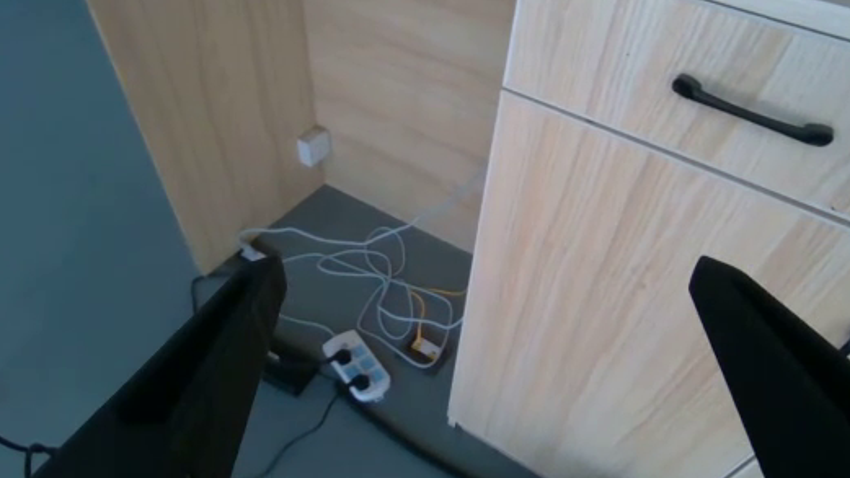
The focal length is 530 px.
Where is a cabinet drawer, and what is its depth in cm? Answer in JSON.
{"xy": [604, 44], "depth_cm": 46.3}
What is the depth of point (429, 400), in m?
1.131
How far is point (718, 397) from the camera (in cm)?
65.5
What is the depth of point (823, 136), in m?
0.415
